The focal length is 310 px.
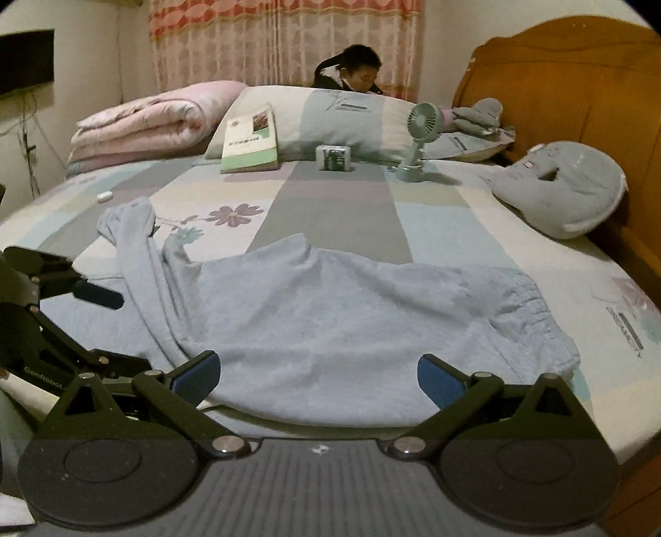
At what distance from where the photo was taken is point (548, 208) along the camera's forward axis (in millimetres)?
466

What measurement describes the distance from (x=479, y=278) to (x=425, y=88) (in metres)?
2.491

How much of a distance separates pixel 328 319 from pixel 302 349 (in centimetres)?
5.1

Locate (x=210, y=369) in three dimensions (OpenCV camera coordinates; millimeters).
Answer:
(-45, 35, 117)

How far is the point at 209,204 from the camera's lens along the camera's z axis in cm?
61.4

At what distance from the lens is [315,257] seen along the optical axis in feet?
1.305

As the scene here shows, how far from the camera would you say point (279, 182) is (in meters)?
0.706

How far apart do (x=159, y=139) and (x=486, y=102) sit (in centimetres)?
130.4

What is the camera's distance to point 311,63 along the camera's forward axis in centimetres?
201.3

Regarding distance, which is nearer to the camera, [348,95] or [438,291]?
[438,291]

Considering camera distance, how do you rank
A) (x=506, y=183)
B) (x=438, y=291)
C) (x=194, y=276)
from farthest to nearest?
(x=506, y=183) > (x=194, y=276) > (x=438, y=291)

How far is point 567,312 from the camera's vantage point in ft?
1.028

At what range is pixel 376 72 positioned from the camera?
122.6 cm

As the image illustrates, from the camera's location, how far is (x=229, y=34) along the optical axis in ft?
6.012

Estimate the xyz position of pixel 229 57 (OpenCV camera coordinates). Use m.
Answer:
(-0.764, -1.888, 1.963)

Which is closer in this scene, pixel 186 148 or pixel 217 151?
pixel 217 151

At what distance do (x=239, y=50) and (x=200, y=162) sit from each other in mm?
1850

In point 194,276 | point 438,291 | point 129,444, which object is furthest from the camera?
point 194,276

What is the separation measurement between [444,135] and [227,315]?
40.11 inches

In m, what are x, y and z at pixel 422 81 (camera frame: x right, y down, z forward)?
(0.833, -1.682, 2.057)

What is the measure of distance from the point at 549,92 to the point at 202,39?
2.572 metres

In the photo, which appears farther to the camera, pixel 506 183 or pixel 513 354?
pixel 506 183

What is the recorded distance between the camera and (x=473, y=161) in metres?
0.939
